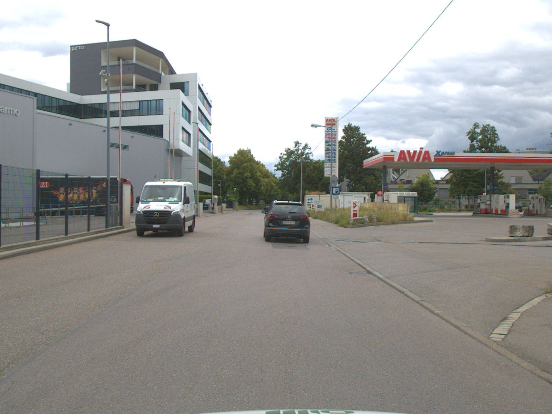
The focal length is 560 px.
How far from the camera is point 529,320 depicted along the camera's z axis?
764cm

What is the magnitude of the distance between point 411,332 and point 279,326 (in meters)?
1.68

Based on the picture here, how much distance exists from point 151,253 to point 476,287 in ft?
30.0

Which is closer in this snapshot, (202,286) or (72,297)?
(72,297)

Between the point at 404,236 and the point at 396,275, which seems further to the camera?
the point at 404,236

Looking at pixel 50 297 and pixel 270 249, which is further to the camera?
pixel 270 249

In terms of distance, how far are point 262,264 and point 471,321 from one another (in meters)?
7.31

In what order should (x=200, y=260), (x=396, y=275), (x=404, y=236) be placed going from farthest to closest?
(x=404, y=236) → (x=200, y=260) → (x=396, y=275)

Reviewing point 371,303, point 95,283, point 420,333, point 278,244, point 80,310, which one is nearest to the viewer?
point 420,333

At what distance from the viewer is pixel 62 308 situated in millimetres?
7943

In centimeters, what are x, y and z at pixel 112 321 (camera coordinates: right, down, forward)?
(-209, 138, 712)

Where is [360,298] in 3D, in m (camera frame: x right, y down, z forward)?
(1.45, 1.50, 9.54)

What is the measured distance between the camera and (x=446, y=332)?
280 inches

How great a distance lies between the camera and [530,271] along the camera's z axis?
1278 centimetres

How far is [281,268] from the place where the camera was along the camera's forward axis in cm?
1342

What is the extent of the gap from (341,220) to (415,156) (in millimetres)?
16158

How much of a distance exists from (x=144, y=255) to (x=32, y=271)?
400cm

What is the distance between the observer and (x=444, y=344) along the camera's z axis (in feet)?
21.2

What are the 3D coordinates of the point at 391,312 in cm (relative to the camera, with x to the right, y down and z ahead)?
(173, 151, 838)

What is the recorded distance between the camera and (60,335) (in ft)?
20.9

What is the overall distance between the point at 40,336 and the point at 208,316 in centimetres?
218

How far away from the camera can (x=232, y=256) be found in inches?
619

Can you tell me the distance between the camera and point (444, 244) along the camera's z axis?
20834 mm
